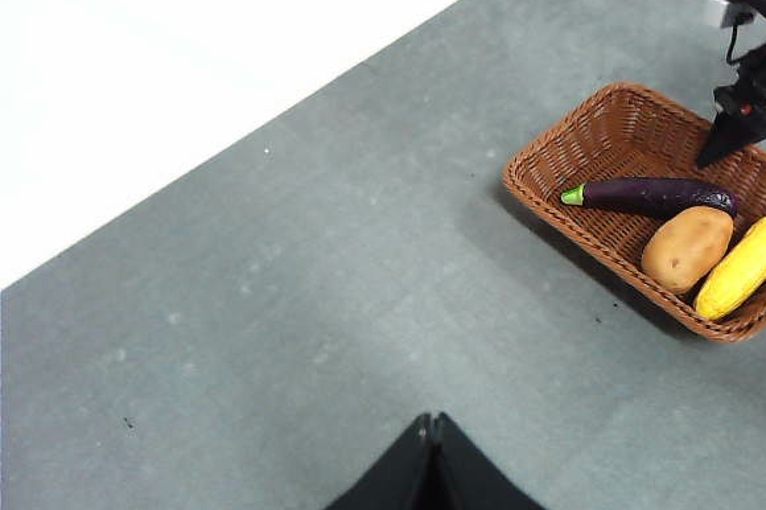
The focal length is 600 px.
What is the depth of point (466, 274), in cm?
64.4
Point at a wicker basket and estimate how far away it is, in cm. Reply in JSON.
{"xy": [535, 192], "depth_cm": 65.1}
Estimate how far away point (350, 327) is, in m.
0.630
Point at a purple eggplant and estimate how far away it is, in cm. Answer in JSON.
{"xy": [654, 194], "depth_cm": 59.3}
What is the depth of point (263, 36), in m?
0.758
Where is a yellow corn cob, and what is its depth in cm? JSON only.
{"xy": [749, 264], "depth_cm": 52.3}
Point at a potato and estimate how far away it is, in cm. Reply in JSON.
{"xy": [687, 249], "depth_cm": 54.0}
